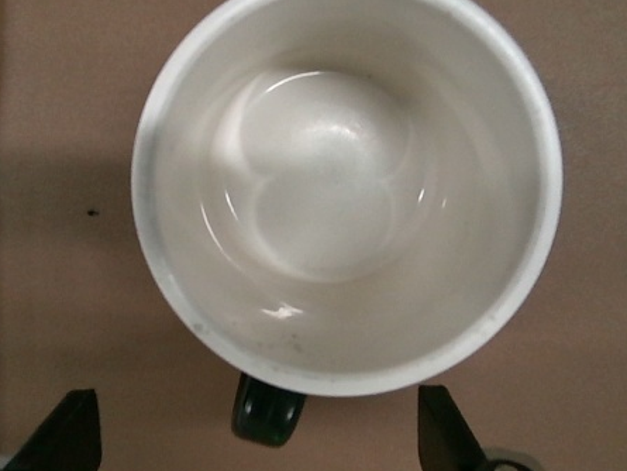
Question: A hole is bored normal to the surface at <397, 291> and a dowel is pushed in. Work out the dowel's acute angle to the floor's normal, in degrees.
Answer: 87

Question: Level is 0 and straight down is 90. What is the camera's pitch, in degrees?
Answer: 81

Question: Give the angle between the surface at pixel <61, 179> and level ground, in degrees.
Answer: 0

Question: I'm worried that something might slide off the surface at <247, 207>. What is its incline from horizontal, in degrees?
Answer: 8

